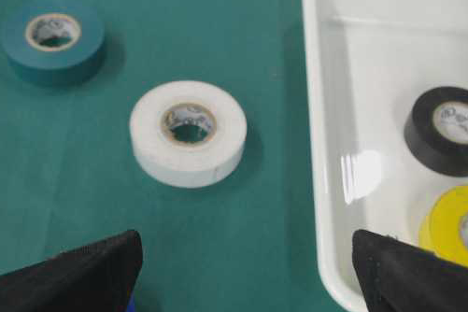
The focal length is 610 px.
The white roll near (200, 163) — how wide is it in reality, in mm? 74 mm.
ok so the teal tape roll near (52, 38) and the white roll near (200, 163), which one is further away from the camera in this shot The teal tape roll.
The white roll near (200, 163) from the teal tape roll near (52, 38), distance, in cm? 15.9 cm.
